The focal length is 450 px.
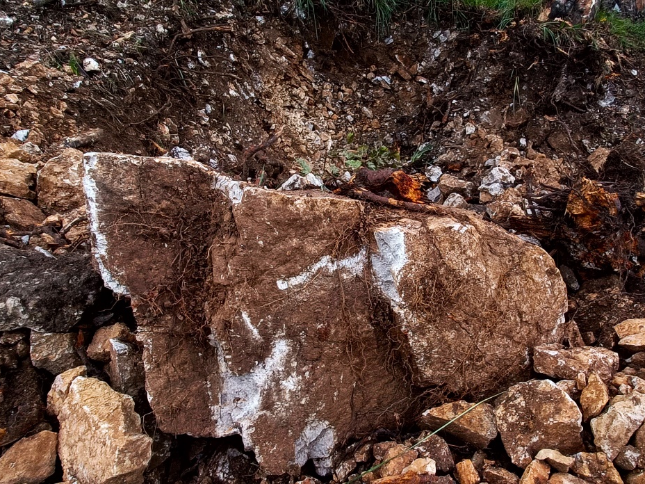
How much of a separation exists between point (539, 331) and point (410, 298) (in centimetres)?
78

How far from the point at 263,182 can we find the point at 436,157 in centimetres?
161

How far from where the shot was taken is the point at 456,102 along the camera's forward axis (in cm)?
413

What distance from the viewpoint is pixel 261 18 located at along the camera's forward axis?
13.8 feet

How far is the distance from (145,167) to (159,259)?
1.45 ft

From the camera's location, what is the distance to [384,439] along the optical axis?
216 centimetres

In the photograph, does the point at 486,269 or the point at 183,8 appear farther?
the point at 183,8

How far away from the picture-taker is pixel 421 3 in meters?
4.40

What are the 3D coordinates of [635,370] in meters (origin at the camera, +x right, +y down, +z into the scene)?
(1.53, 0.63, 2.16)

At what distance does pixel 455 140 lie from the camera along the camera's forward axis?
3995 millimetres

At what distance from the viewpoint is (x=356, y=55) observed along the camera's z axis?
4604 mm

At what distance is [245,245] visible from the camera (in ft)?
6.75

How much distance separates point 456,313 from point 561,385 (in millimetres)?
542

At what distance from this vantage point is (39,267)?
2.39 m

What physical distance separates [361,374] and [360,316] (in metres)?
0.30

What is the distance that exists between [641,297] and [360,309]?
1709 mm

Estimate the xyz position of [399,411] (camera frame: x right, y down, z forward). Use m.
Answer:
(0.38, 0.83, 2.22)

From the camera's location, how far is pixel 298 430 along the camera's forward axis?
213 centimetres

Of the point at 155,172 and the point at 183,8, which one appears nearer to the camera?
the point at 155,172

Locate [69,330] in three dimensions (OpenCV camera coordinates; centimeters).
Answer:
(-129, 45, 235)
